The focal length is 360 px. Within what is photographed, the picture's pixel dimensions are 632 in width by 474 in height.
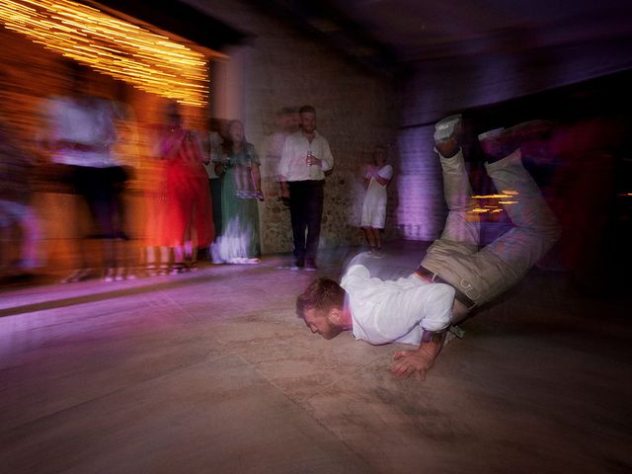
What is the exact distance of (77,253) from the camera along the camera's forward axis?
373cm

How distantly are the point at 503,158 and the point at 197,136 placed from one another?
11.7 ft

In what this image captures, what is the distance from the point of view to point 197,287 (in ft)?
10.6

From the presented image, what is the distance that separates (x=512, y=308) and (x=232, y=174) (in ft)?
11.6

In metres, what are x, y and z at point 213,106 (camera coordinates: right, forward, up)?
(-1.52, 5.28, 1.94)

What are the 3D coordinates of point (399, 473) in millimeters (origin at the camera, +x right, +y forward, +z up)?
(244, 1042, -692)

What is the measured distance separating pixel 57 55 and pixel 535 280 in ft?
19.0

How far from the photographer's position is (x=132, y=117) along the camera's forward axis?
376cm

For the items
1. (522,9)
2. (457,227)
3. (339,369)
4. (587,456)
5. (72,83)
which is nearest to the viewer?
(587,456)

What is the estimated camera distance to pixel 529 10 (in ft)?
10.6

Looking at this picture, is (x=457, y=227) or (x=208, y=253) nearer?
(x=457, y=227)

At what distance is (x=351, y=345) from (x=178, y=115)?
327 cm

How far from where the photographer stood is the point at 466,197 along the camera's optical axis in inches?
80.2

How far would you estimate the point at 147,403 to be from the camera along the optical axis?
1.40 meters

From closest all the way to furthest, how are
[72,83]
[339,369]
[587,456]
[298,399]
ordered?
[587,456] → [298,399] → [339,369] → [72,83]

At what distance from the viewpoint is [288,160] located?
4.21 metres

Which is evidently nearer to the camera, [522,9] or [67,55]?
[522,9]

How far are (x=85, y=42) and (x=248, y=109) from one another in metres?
2.12

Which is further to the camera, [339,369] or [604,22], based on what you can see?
[604,22]

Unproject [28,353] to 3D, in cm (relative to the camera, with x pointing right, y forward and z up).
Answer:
(-149, 185, -60)

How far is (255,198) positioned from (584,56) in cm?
483

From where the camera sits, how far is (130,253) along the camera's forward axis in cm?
401

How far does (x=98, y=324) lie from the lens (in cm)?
227
